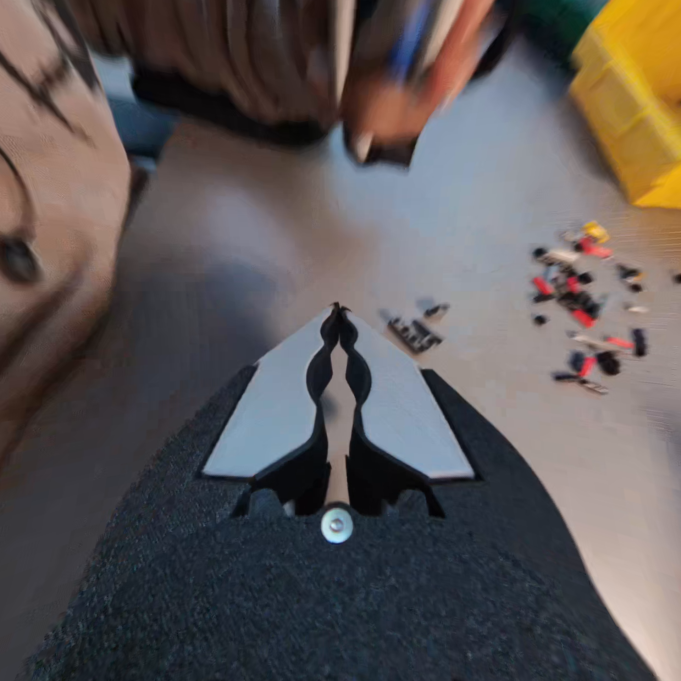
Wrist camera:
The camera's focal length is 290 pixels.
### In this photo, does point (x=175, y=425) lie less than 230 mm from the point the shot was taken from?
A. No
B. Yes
B.

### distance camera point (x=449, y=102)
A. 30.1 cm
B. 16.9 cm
A.

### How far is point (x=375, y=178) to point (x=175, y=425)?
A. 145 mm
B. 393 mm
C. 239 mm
C.

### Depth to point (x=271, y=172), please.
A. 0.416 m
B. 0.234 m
B.

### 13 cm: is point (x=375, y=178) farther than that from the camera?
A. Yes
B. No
A.

